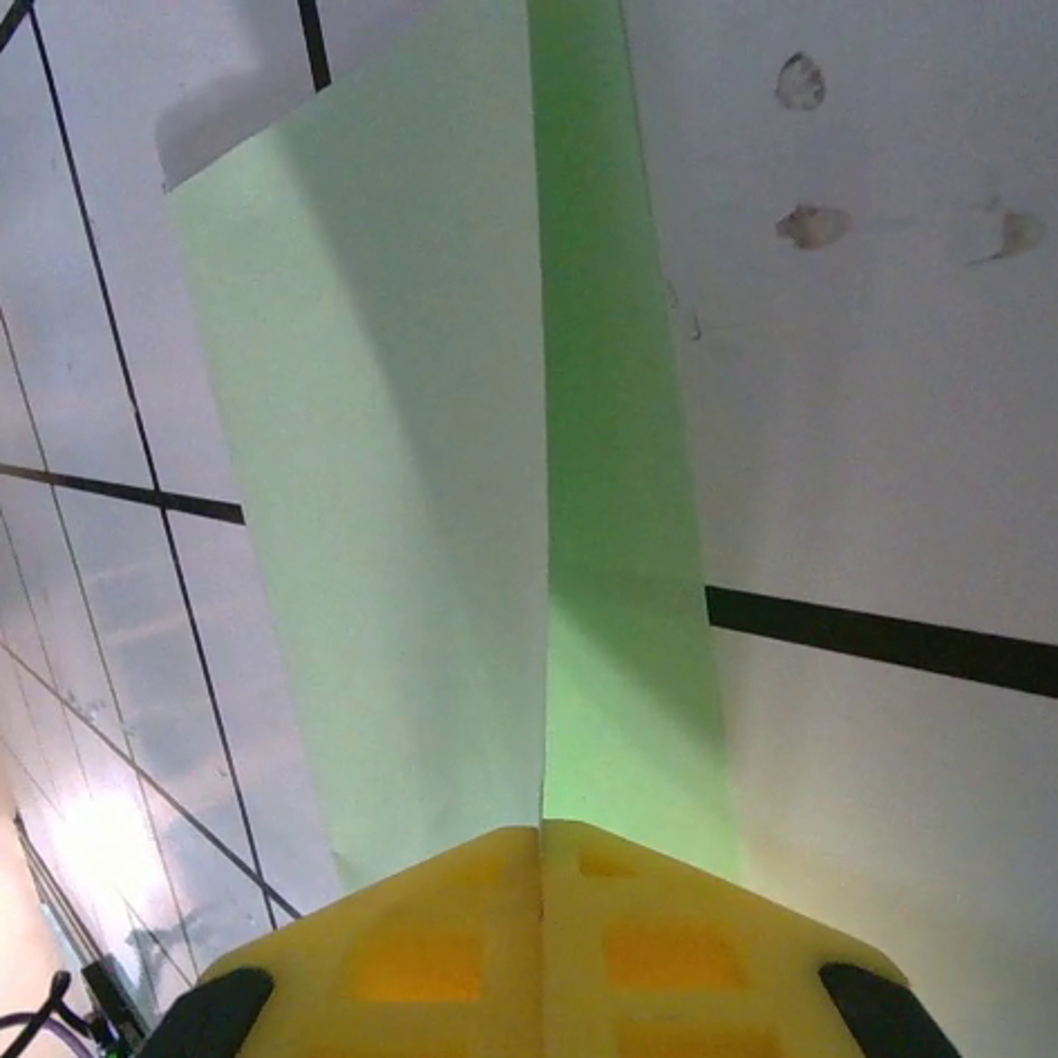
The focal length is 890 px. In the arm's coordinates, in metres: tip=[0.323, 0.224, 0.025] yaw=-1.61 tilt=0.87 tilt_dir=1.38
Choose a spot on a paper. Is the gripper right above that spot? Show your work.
Paper: at (408, 493)
Spot straight below the gripper: (620, 821)
Gap right in the picture ≈ -0.036 m
Gap up in the picture ≈ 0.032 m
Picture right, in the arm's axes = (cos(yaw), sin(yaw)) = (cos(-1.61), sin(-1.61)) = (-0.039, -0.999)
Picture up, in the arm's axes = (-sin(yaw), cos(yaw)) = (0.999, -0.039)
Move = gap right * picture right + gap up * picture up = -0.036 * (-0.039, -0.999) + 0.032 * (0.999, -0.039) = (0.033, 0.035) m
Goal = tip + move = (0.323, 0.224) + (0.033, 0.035) = (0.356, 0.259) m
Length of the move = sqrt(0.033^2 + 0.035^2) = 0.048 m
Lined up (within 0.02 m)? 0.048 >= 0.02, so no
